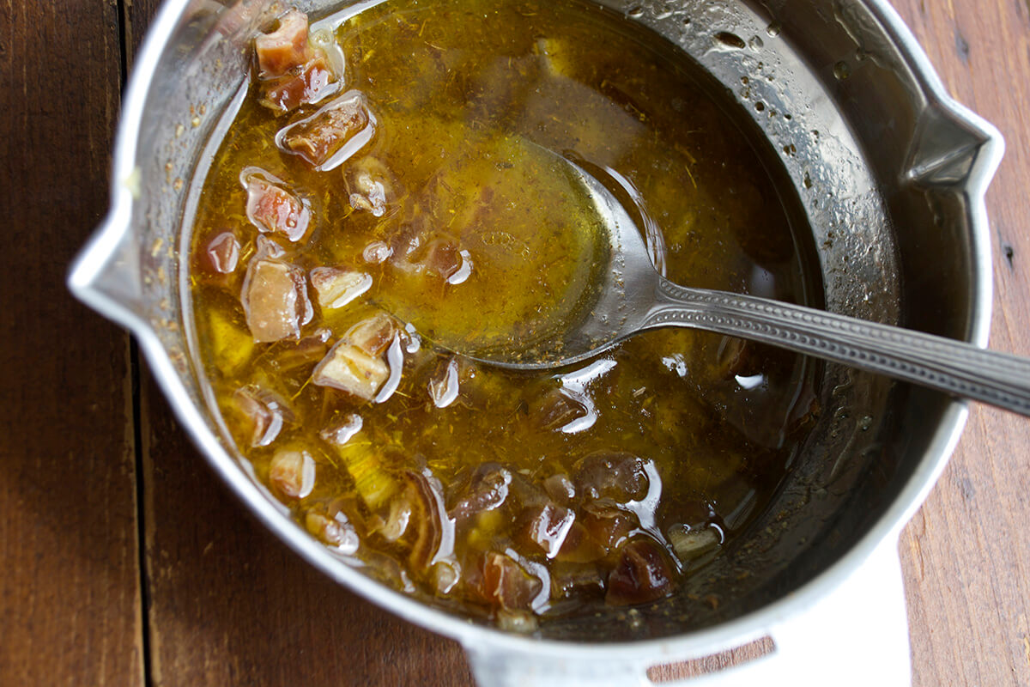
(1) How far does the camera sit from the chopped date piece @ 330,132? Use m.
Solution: Maybe 0.167 meters.
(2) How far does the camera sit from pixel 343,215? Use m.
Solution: Maybe 0.167 meters.
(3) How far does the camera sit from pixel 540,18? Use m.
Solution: Maybe 0.184 meters.
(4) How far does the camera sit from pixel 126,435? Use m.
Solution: Maybe 0.158 meters.
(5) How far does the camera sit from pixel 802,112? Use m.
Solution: Maybe 0.183 meters.
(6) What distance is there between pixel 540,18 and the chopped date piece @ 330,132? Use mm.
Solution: Estimated: 49 millimeters.
